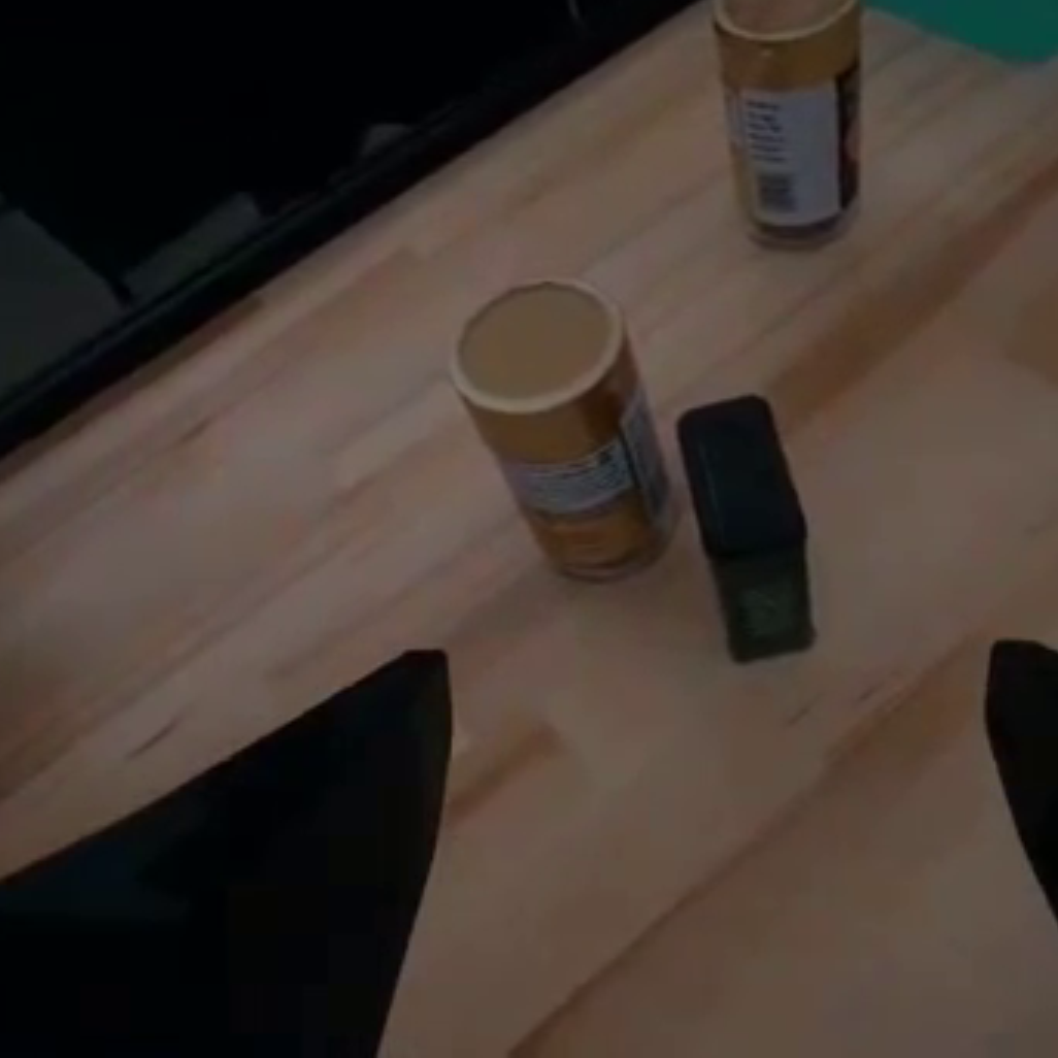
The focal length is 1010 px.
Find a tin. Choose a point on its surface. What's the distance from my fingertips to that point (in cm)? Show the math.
Where the fingertips would meet: at (724, 684), depth: about 11.0 cm
Tin: at (740, 524), depth: about 30.5 cm
Forward = object depth - fingertip depth = 30.5 - 11.0 = 19.5 cm
Right of the fingertips: about 2.3 cm
Down from the fingertips: about -1.5 cm
Total distance = sqrt(forward^2 + right^2 + down^2) = sqrt(19.5^2 + 2.3^2 + (-1.5)^2) = 19.7 cm
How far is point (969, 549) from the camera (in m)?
0.377
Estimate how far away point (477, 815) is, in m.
0.359
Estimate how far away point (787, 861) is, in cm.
32.9
